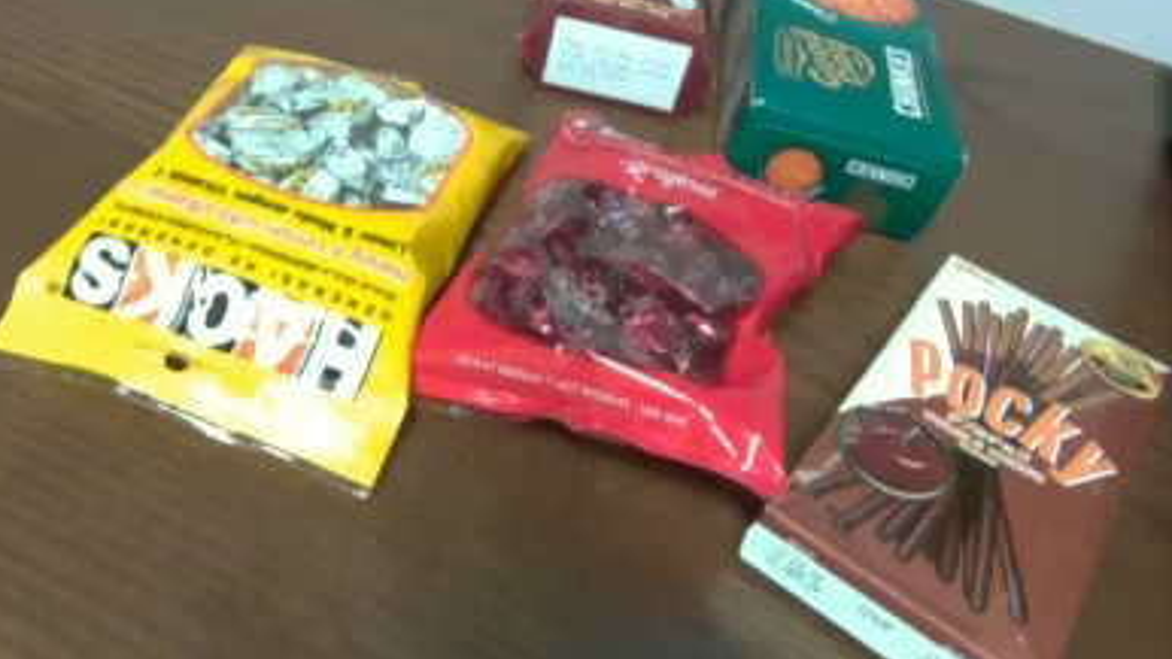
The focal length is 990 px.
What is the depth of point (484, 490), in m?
0.268
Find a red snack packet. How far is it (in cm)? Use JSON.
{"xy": [602, 323], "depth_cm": 27.6}
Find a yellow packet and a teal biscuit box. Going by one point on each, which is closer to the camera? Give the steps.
Yellow packet: pixel (229, 293), depth ≈ 27.1 cm
Teal biscuit box: pixel (836, 107), depth ≈ 34.9 cm
Depths: 27.1 < 34.9
Answer: yellow packet
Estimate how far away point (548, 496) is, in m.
0.269
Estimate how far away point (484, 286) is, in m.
0.286
